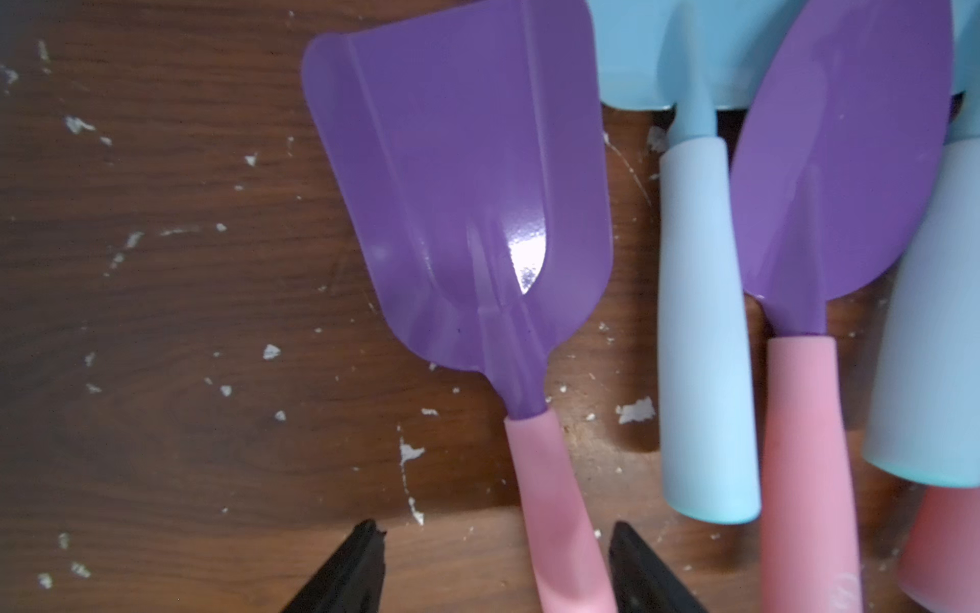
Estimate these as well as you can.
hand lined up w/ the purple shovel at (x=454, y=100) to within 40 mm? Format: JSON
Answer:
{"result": false}
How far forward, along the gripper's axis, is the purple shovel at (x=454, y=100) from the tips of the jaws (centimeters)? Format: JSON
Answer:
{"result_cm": 5.5}
